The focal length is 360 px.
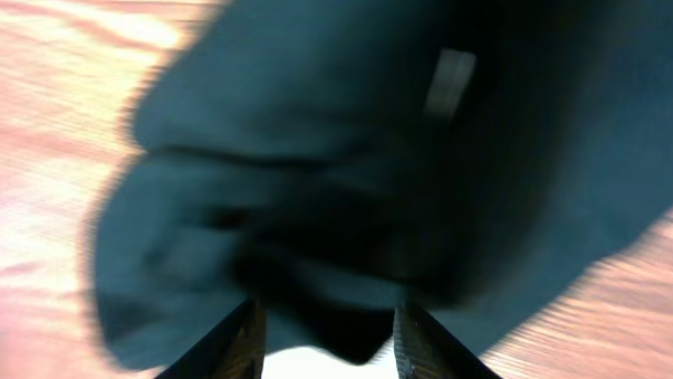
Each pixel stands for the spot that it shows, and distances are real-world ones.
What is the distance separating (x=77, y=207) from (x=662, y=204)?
0.985 ft

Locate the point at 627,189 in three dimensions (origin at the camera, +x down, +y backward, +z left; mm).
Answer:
(0, -155, -124)

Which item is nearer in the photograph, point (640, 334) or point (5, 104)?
point (640, 334)

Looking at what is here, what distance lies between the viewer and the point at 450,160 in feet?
0.541

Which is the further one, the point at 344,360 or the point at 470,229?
the point at 344,360

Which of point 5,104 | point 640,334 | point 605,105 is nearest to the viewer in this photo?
point 605,105

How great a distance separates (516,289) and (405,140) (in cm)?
9.1

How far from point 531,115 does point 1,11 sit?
0.268m

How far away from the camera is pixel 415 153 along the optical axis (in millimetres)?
167

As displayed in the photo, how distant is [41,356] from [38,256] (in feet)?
0.283

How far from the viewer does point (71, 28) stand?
0.181m

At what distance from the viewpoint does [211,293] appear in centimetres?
21.2

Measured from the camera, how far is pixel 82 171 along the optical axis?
0.673 ft

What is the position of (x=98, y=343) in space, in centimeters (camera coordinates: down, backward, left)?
(10.6, -24.5, 16.4)

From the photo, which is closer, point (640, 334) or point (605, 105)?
point (605, 105)

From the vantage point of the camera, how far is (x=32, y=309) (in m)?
0.248

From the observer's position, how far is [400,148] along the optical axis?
0.549ft

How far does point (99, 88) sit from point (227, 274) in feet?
0.398

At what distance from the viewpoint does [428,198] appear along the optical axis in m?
0.172

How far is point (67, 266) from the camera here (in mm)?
230

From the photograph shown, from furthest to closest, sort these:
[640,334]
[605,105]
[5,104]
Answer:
[5,104] > [640,334] > [605,105]

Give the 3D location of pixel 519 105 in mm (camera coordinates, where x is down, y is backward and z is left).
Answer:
(-35, -153, -77)

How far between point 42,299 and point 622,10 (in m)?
0.357
